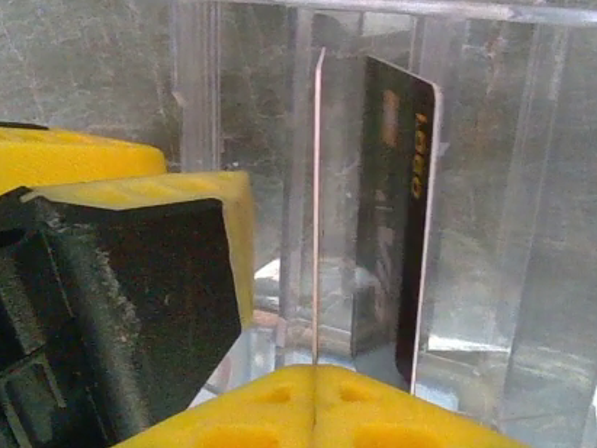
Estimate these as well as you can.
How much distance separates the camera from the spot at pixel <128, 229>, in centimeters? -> The spot at pixel <128, 229> sits about 10.5 centimeters away.
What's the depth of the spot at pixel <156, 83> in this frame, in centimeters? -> It's roughly 18.8 centimeters from the lens.
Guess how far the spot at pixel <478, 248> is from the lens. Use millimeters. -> I'd estimate 161 millimeters.
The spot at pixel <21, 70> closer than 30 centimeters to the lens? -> yes
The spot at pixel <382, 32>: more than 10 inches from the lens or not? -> no
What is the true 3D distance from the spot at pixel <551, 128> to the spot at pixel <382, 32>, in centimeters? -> approx 5.1 centimeters
